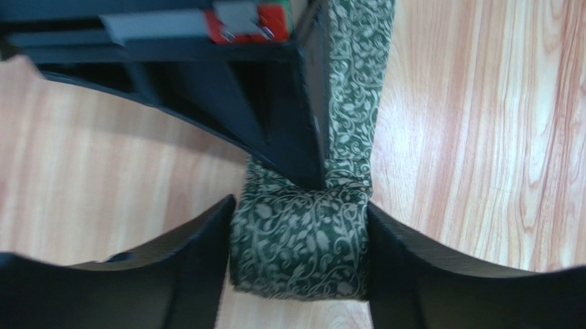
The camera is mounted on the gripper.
Between the spot at pixel 347,207 and the spot at pixel 225,55, the lens is nearest to the spot at pixel 225,55.
Between the spot at pixel 505,256 and the spot at pixel 246,74, the one lying at greater depth is the spot at pixel 505,256.
The distance between the lens and the spot at pixel 145,170 is 16.3 cm.
Looking at the spot at pixel 21,155 and the spot at pixel 271,246, the one further back is the spot at pixel 21,155.
